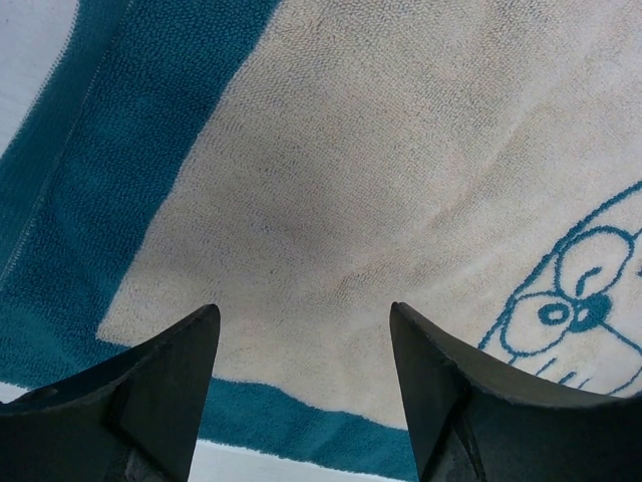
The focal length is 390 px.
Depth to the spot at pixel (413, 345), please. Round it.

11 cm

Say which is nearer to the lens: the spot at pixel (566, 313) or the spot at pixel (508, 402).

the spot at pixel (508, 402)

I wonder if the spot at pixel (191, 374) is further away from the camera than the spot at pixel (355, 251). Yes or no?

no

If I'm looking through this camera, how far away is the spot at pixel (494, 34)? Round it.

16 cm

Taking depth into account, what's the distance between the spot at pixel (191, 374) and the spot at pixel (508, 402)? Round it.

9 cm

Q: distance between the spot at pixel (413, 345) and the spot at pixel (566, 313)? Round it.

18 cm

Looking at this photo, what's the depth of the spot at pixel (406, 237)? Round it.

19 cm

